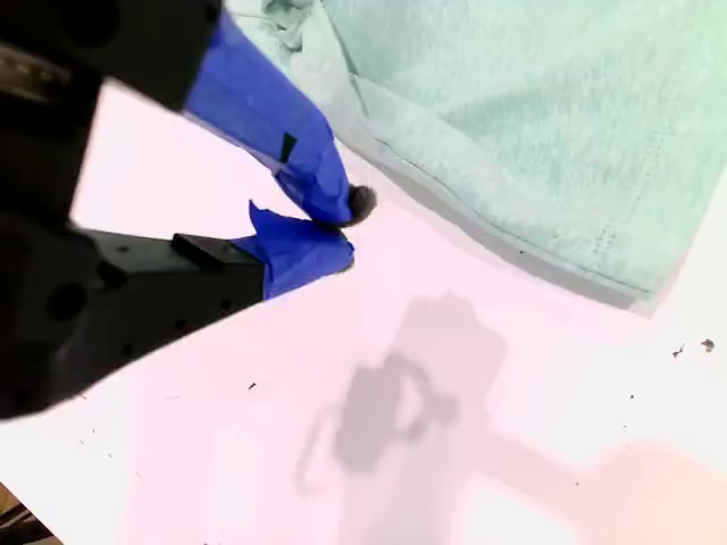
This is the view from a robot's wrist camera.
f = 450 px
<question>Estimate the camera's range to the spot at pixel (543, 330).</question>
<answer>Around 16.0 cm.</answer>
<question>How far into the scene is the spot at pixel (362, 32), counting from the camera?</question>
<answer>Around 17.8 cm.</answer>
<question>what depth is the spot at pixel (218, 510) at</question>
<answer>Around 22.4 cm.</answer>
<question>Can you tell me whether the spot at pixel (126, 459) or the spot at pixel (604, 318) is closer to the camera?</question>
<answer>The spot at pixel (604, 318).</answer>
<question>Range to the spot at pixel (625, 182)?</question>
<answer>Around 14.6 cm.</answer>
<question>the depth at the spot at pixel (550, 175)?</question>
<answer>Around 15.5 cm.</answer>
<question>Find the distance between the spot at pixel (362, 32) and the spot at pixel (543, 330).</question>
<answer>Around 13.5 cm.</answer>
